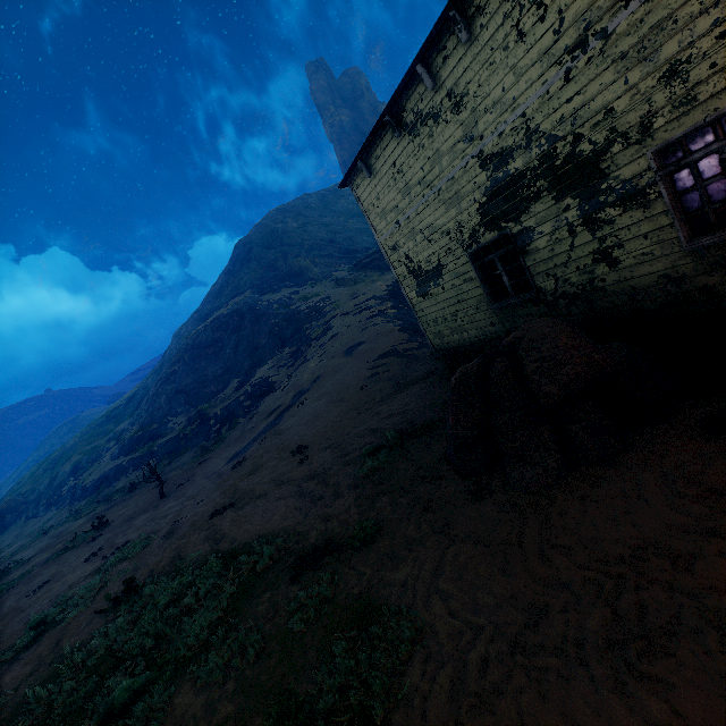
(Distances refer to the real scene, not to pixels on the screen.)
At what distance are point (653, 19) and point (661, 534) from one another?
19.7ft

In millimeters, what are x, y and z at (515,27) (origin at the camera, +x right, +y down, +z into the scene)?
(2404, -5281, 5719)

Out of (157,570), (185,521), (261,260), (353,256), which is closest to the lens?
(157,570)

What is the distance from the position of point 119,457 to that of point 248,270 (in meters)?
26.1

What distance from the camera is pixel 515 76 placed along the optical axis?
6.05 metres

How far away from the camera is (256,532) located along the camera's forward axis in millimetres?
8234

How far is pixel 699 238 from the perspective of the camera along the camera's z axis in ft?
16.8

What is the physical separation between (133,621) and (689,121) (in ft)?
39.8

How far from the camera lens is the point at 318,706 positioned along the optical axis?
355 centimetres

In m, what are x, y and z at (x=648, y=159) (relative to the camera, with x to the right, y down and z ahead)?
(4.06, -2.90, 5.16)

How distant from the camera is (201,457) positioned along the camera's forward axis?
863 inches

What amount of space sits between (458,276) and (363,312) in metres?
15.7

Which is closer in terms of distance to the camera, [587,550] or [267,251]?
[587,550]

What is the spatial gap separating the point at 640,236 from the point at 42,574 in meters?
21.8

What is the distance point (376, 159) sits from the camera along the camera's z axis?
9852mm

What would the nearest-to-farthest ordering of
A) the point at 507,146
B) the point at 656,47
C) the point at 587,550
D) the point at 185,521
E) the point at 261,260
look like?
the point at 587,550
the point at 656,47
the point at 507,146
the point at 185,521
the point at 261,260

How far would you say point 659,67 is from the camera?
4.62m

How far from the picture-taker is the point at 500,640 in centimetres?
335

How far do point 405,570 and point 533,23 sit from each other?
8.15 meters

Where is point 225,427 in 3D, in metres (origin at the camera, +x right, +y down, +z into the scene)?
(-9.62, 4.47, 25.34)

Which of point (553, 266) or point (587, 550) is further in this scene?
point (553, 266)

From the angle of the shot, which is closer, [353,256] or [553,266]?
[553,266]

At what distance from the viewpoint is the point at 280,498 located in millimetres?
9484
